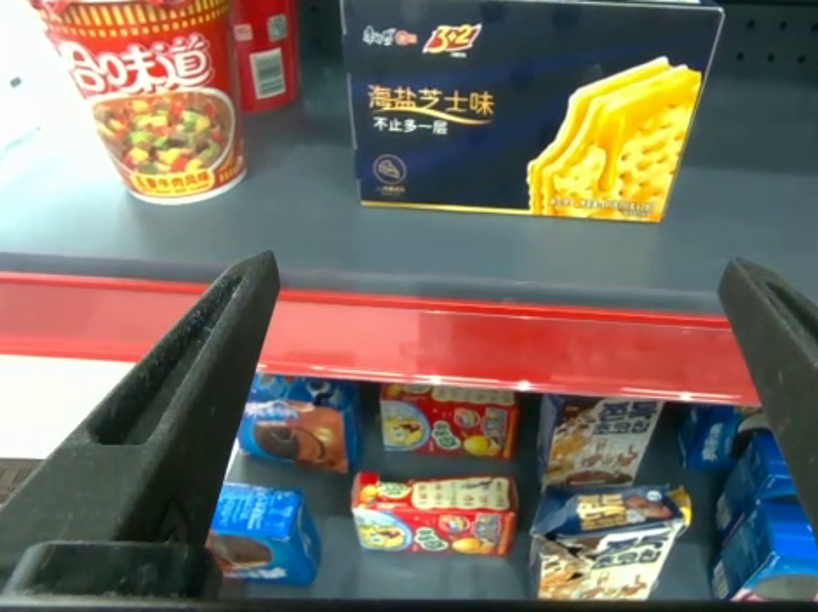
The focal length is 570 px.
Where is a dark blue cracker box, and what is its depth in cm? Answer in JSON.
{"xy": [529, 103], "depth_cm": 24.7}
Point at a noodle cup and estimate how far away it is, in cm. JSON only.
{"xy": [148, 91], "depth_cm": 25.1}
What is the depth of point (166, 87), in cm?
25.2
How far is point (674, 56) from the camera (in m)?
0.227
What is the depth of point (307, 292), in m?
0.245
